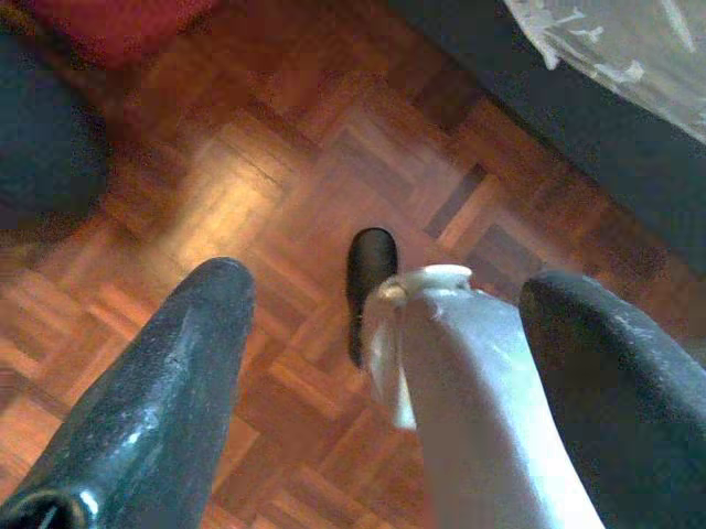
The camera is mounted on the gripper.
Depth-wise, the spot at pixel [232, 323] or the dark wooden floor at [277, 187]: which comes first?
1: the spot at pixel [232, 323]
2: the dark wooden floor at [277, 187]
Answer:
1
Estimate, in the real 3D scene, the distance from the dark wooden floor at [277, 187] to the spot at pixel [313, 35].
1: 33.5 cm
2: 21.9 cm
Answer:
2
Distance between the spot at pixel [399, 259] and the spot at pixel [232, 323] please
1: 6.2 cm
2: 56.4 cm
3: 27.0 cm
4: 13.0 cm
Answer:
2
